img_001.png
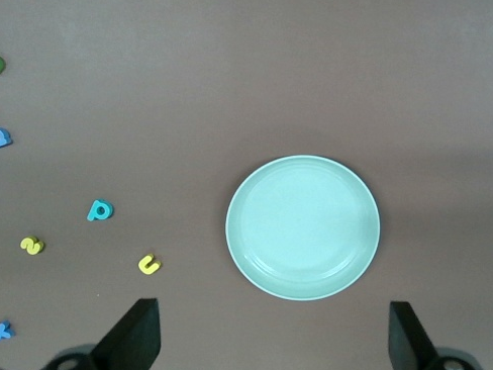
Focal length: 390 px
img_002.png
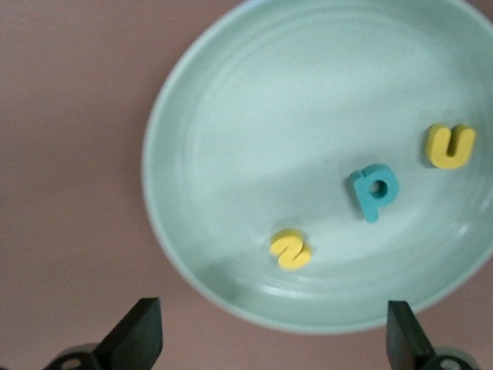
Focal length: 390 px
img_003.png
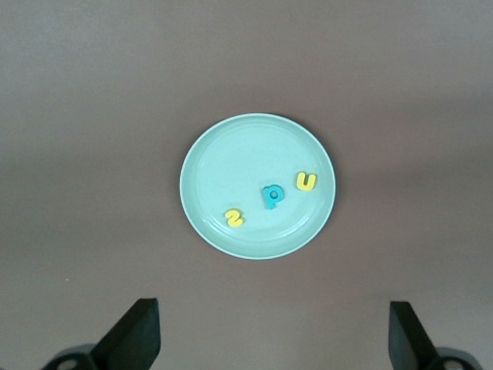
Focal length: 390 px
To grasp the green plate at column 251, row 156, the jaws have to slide left.
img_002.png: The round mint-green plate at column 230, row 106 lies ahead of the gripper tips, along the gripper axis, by 0.04 metres.
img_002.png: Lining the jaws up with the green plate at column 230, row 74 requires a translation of 0.02 metres left and 0.10 metres up.
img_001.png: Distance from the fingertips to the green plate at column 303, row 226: 0.36 metres.
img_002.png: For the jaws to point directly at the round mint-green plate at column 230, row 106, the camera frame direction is up.
